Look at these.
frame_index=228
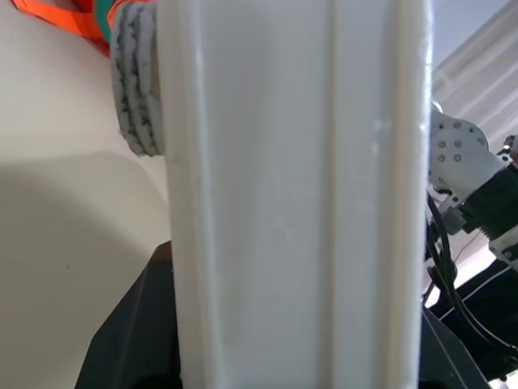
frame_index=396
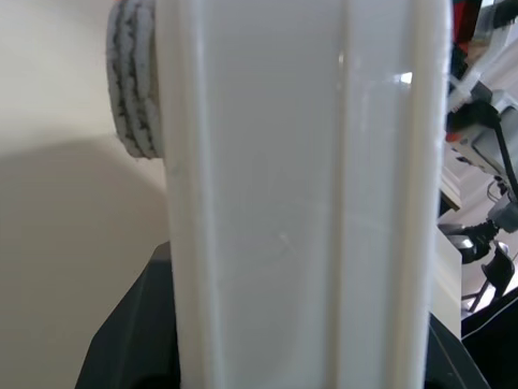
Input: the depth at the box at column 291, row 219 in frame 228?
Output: 5.8 centimetres
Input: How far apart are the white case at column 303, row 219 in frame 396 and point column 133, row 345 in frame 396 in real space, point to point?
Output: 3.2 centimetres
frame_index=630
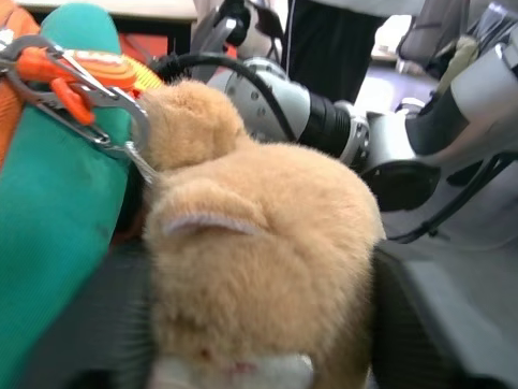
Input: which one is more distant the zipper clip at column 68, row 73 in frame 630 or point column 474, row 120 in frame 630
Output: Point column 474, row 120 in frame 630
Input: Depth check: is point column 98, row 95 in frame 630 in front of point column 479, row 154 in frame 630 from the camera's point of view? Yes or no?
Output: Yes
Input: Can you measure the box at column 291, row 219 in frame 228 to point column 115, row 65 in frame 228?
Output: 3.6 centimetres
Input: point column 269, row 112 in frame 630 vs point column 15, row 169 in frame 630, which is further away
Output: Point column 269, row 112 in frame 630
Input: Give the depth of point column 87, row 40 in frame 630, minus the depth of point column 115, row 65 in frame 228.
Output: 4.1 centimetres
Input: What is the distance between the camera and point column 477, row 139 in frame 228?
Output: 31.8 centimetres
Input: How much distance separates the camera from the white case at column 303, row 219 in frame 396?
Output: 5.8 centimetres
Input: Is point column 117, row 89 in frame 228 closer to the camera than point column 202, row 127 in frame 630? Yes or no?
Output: Yes
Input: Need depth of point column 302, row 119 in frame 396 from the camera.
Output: 5.7 centimetres
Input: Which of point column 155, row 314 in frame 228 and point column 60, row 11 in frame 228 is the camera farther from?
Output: Point column 60, row 11 in frame 228
